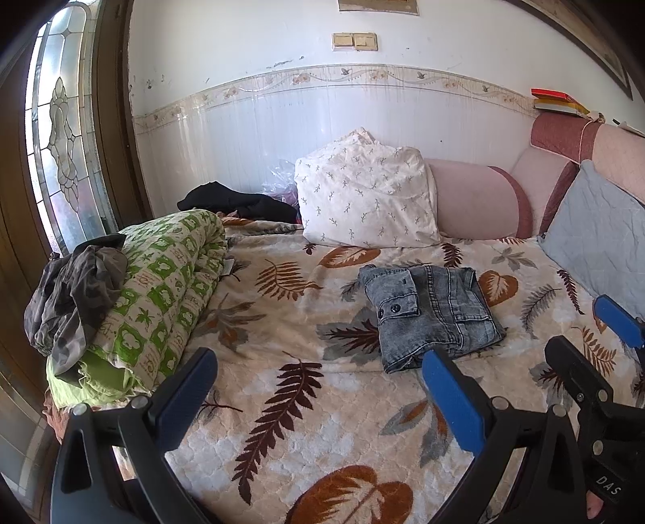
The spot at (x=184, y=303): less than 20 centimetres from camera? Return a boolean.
false
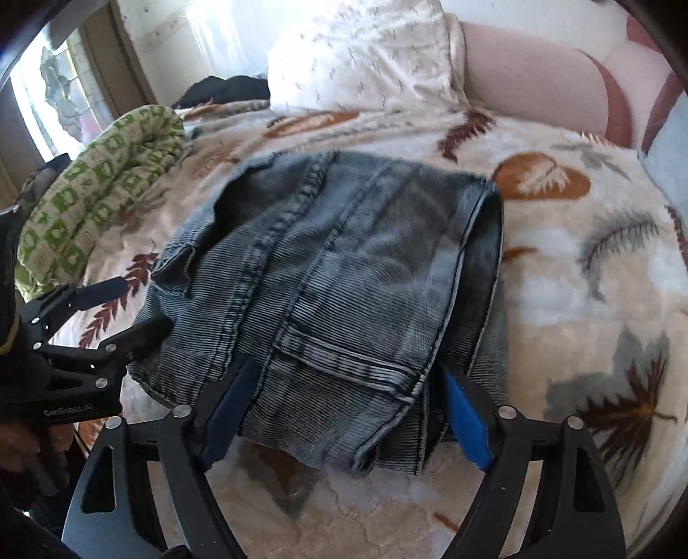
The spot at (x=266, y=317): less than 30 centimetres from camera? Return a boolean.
true
